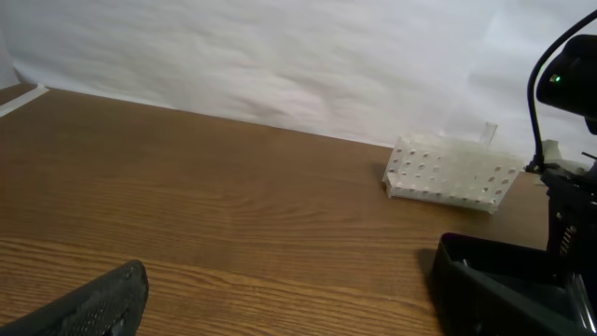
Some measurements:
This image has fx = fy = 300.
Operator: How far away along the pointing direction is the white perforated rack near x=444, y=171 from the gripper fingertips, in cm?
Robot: Still 35.4 cm.
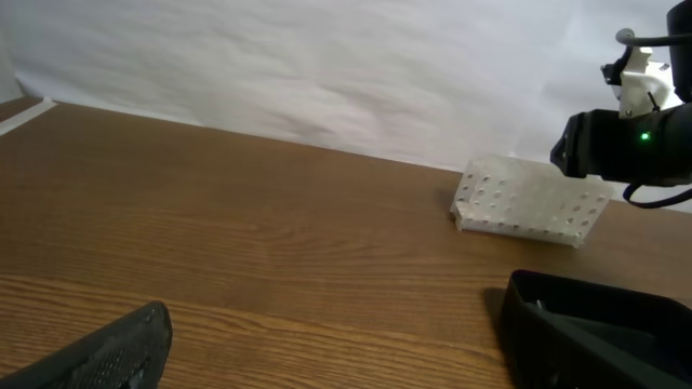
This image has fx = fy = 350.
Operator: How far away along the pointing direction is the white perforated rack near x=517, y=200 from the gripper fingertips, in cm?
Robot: Still 35.3 cm.
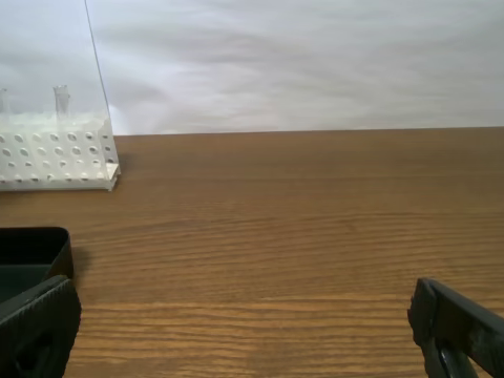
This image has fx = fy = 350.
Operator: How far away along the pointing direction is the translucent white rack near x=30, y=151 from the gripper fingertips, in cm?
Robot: Still 33.6 cm.
